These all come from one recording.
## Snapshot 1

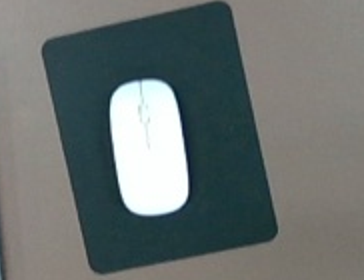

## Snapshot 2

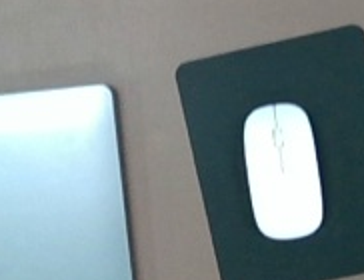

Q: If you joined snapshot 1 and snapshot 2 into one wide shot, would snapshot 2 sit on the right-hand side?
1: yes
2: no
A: 2
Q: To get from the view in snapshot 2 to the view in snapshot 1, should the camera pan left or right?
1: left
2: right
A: 2
